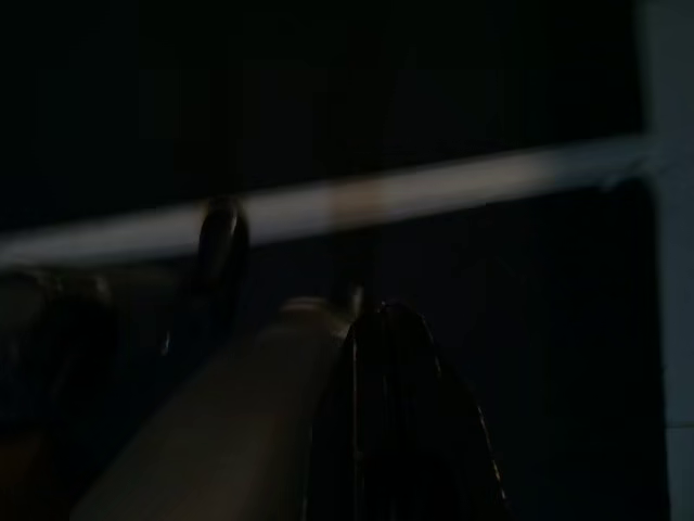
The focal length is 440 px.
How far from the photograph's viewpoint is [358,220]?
25.73 inches

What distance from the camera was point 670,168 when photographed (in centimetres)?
63.4

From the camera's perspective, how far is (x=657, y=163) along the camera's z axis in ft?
2.086

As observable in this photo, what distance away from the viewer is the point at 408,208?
0.651 meters

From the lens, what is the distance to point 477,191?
64.5cm
